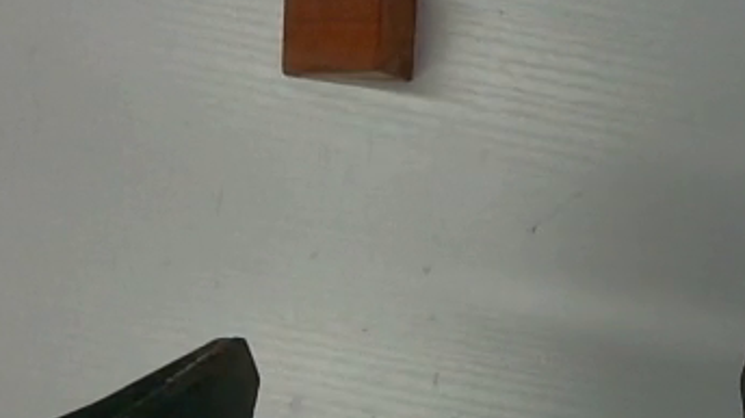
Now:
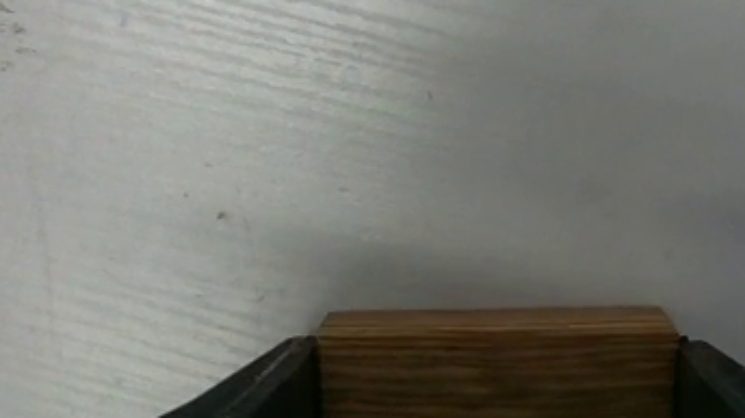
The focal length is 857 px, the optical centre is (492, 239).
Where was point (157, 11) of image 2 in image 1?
out of view
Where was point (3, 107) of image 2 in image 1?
out of view
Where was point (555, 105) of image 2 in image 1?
out of view
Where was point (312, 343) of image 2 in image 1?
on the gripper
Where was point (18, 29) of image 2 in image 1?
out of view
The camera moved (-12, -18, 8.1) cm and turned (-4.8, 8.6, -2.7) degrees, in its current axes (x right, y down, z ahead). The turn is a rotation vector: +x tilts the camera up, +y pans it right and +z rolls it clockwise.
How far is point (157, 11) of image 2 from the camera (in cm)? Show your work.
Same point in image 1: out of view, so can't triangulate
Estimated depth: about 14.1 cm
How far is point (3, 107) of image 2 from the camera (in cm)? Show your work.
Same point in image 1: out of view, so can't triangulate
Estimated depth: about 14.3 cm
